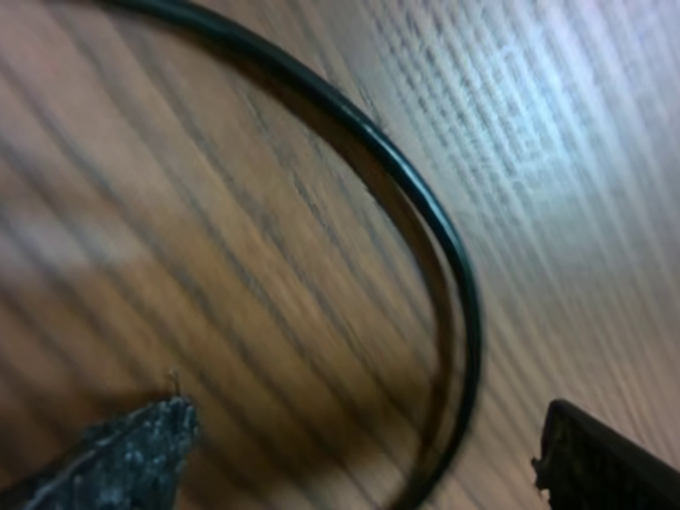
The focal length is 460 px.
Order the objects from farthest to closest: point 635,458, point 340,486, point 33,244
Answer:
1. point 340,486
2. point 33,244
3. point 635,458

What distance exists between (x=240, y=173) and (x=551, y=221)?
76mm

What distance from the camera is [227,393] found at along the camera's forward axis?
103mm

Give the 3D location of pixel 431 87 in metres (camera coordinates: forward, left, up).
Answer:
(0.100, -0.020, 0.037)

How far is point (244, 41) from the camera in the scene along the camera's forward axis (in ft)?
0.294

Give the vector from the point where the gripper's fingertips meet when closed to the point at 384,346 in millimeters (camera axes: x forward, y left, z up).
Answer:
(14, -5, 13)

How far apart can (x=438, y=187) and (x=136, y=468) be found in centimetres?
8.0

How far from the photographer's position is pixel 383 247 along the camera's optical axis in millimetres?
105

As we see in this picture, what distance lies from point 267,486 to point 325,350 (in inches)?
1.40

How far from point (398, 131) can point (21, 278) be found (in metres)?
0.081

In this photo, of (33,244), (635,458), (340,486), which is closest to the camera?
(635,458)

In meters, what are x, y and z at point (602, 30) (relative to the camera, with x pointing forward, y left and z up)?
(0.106, -0.063, 0.054)

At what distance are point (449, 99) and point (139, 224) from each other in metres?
0.071

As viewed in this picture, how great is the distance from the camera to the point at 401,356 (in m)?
0.111

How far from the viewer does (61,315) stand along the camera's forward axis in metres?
0.094

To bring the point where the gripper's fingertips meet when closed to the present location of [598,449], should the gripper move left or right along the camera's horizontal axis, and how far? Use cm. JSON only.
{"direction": "right", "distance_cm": 3.5}

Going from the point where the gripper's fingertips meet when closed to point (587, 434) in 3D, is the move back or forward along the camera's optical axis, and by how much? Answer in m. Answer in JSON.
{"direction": "back", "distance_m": 0.021}

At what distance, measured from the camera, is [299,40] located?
0.093 meters

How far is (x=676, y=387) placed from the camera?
132 millimetres

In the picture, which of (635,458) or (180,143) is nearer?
(635,458)

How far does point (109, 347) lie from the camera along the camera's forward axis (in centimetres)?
9.6

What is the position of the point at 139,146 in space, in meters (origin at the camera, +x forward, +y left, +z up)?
(0.091, 0.039, 0.021)

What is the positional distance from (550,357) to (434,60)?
8.1 centimetres

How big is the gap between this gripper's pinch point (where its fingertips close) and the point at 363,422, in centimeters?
1.8

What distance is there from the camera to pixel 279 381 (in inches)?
4.15

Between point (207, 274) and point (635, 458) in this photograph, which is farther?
point (207, 274)

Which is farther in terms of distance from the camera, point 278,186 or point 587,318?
point 587,318
